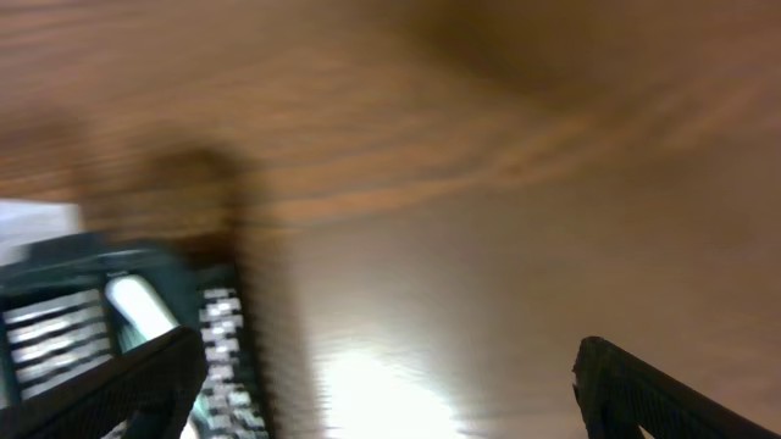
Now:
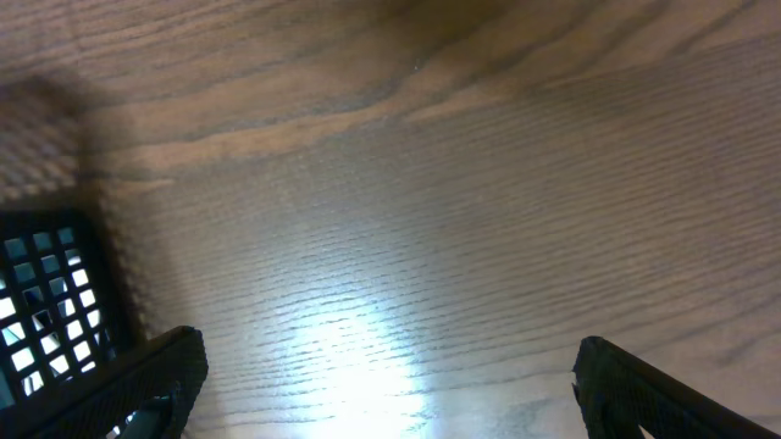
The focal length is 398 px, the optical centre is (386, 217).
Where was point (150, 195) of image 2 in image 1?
[282, 240]
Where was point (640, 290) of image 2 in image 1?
[685, 329]
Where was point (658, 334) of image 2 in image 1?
[703, 368]
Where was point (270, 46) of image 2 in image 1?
[386, 129]
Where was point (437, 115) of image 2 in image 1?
[516, 183]
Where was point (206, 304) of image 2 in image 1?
[319, 331]
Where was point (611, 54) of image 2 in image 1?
[653, 140]
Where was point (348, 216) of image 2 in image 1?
[442, 261]
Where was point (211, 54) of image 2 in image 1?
[340, 133]
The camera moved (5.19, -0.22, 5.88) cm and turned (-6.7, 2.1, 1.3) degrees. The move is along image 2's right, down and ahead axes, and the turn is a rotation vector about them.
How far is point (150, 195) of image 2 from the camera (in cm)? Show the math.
Match in image 1: (282, 240)
Lens distortion: small
With the camera's turn undone = (282, 240) rotated by (6.7, -2.1, -1.3) degrees = (266, 196)
Parallax in x = 266 - 150 = 116 px
Pixels from centre = 266 - 386 = -120 px
Depth = (focal length × move right - pixels from centre × move ahead) / parallax = (398 × 5.19 - (-120) × 5.88) / 116 = (2065.62 - (-705.6)) / 116 = 2771.22 / 116 = 23.9 cm
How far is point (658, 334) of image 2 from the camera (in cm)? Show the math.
Match in image 1: (703, 368)
Lens distortion: small
With the camera's turn undone = (703, 368) rotated by (6.7, -2.1, -1.3) degrees = (672, 307)
Parallax in y = 307 - 334 = -27 px
Pixels from centre = 307 - 217 = 90 px
Depth = (focal length × move down - pixels from centre × move ahead) / parallax = (398 × (-0.22) - 90 × 5.88) / (-27) = (-87.56 - 529.2) / (-27) = -616.76 / (-27) = 22.8 cm
